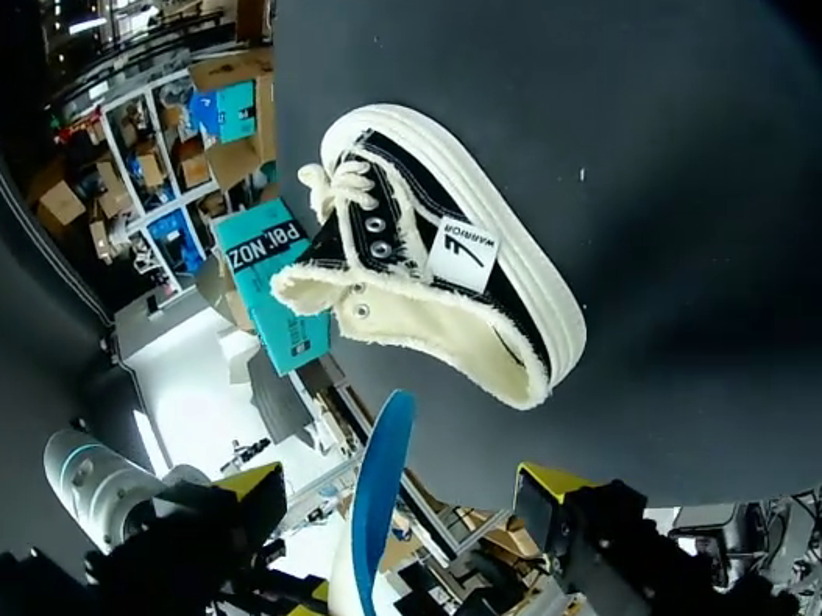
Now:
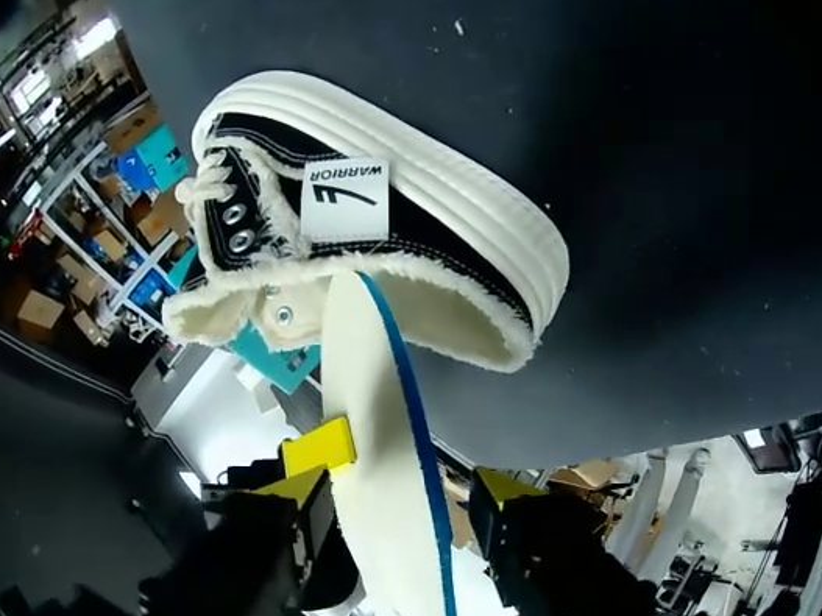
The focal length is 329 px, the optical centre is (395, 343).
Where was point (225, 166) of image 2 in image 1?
[368, 178]
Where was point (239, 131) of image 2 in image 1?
[389, 157]
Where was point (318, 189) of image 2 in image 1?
[448, 239]
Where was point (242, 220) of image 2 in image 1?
[381, 233]
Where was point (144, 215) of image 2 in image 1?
[191, 156]
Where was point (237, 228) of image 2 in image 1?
[377, 238]
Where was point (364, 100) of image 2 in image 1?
[490, 180]
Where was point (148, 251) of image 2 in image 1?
[182, 191]
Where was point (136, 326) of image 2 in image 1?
[143, 257]
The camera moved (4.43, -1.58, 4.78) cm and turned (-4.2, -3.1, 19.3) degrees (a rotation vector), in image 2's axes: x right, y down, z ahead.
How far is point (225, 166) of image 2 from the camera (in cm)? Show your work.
Match in image 1: (368, 178)
Lens distortion: too large to triangulate
Depth by eye ≈ 13.5 cm
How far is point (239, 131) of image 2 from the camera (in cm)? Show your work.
Match in image 1: (389, 157)
Lens distortion: too large to triangulate
Depth by eye ≈ 13.1 cm
